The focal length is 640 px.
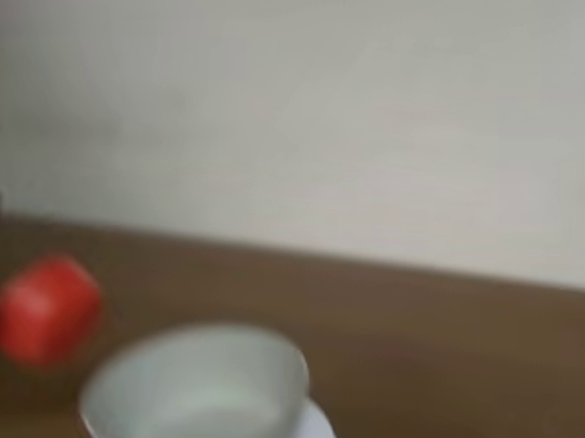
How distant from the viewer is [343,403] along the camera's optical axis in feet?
1.48

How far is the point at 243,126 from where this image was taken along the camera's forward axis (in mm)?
733

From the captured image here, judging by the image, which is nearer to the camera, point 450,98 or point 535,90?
point 535,90

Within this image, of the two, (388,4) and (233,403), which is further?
(388,4)

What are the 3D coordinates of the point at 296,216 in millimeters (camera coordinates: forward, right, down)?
(737, 7, -3)

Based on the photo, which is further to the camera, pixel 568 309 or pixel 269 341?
pixel 568 309

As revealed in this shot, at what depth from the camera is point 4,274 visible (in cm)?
73.5

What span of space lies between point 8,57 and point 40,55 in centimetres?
5.7

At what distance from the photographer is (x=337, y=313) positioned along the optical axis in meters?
0.58

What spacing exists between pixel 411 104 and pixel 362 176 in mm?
96

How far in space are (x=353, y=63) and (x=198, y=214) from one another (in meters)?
0.28

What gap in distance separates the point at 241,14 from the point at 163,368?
16.78 inches

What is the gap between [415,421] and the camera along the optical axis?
1.393 feet

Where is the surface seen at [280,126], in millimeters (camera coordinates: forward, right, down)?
(710, -10, -101)

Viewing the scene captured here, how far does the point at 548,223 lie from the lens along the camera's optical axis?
1.945 feet

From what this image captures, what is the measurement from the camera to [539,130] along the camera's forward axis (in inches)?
22.47

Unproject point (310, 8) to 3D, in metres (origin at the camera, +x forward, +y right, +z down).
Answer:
(0.650, 0.020, -0.209)

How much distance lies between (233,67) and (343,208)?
7.64 inches

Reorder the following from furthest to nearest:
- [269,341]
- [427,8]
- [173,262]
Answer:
[173,262]
[427,8]
[269,341]

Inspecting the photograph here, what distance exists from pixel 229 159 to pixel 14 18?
1.114 feet

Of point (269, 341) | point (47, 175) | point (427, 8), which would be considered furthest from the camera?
point (47, 175)

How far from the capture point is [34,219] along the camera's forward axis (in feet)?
2.99

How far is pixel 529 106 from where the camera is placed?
57.0 centimetres
